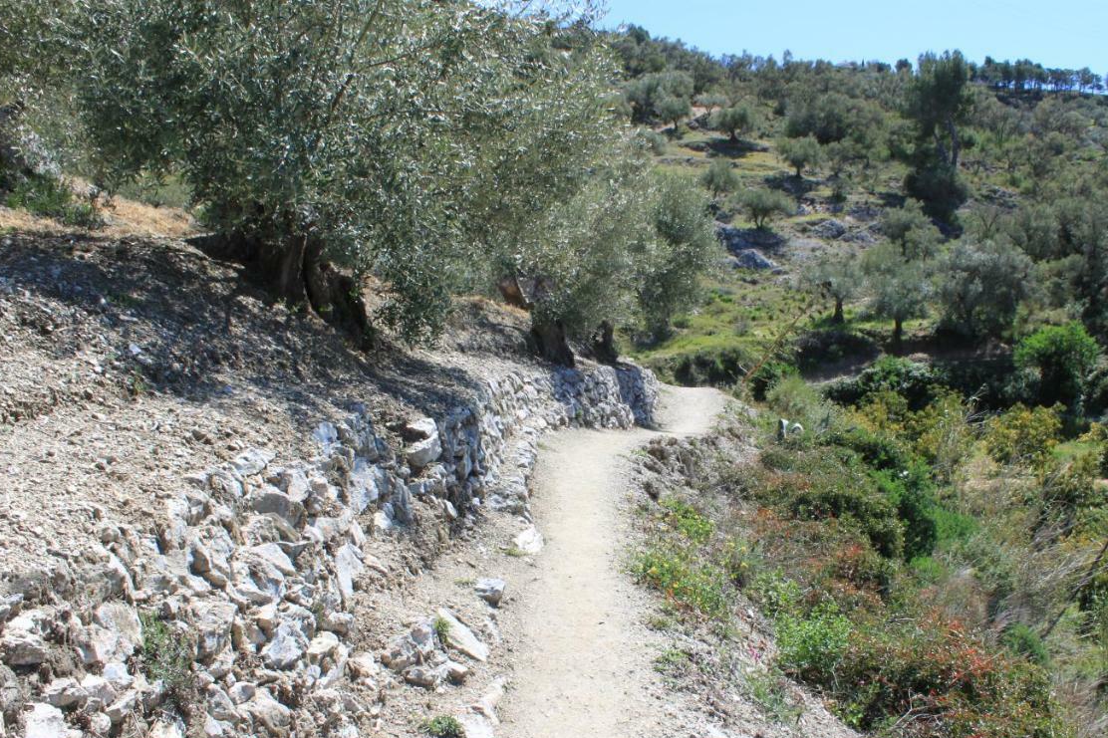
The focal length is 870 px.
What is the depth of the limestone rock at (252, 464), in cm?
695.7
